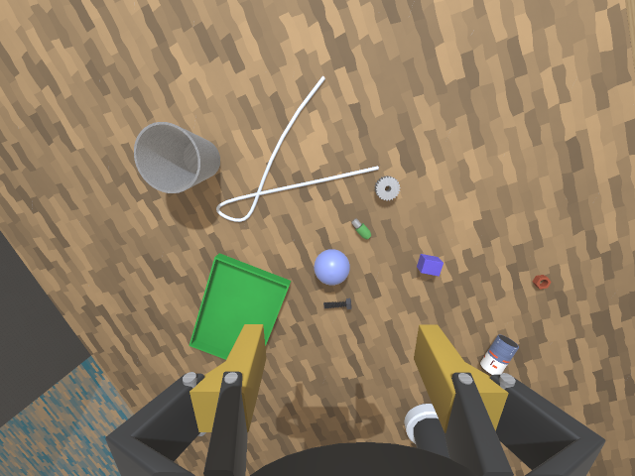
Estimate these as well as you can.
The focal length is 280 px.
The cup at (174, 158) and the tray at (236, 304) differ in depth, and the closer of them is the cup.
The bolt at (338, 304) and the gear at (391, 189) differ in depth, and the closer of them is the gear.
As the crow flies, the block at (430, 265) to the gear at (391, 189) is 13.2 centimeters.
